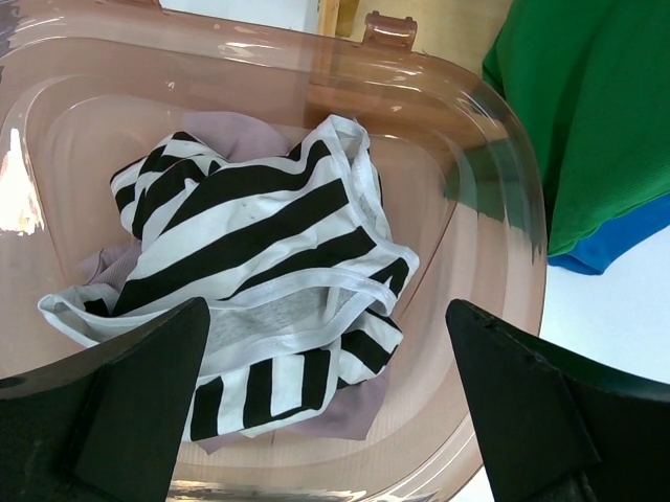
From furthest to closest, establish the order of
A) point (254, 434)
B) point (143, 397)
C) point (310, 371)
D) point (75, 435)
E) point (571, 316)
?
point (571, 316) > point (254, 434) > point (310, 371) > point (143, 397) > point (75, 435)

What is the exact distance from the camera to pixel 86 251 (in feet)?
1.132

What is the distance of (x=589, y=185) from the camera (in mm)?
288

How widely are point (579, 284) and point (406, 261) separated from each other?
20.8cm

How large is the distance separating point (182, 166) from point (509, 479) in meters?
0.254

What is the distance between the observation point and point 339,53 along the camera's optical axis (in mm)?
292

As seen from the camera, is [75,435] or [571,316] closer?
[75,435]

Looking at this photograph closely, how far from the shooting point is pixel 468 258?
34.2cm

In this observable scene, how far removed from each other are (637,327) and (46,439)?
0.488 m

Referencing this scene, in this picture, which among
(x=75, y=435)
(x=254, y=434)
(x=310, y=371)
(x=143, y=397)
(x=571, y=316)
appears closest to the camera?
(x=75, y=435)

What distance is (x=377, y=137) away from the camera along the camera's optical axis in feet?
1.244

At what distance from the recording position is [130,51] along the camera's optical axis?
294mm

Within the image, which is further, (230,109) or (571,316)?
(571,316)

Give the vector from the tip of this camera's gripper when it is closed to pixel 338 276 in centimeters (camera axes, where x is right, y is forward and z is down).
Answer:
(0.3, 13.1, -0.4)

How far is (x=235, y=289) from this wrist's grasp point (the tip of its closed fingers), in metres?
0.119

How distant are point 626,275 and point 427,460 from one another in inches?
11.73

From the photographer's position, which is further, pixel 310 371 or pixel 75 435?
pixel 310 371

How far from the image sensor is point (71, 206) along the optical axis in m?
0.346

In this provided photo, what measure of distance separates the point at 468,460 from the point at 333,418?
0.350 feet

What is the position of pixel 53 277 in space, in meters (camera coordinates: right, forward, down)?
(-0.235, 0.336, 0.019)

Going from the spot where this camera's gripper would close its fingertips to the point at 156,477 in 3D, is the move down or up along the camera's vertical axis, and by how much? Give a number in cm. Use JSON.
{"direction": "down", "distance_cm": 3.8}

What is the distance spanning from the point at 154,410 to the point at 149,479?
1.6 centimetres

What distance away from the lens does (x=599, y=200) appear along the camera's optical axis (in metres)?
0.280

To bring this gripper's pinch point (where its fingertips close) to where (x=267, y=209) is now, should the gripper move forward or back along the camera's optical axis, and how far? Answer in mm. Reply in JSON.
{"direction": "forward", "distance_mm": 111}

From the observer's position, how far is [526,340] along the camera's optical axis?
102 millimetres

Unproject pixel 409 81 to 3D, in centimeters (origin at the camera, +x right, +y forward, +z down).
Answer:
(5.5, 30.5, -13.1)

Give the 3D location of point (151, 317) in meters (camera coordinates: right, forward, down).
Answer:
(-0.119, 0.261, 0.040)
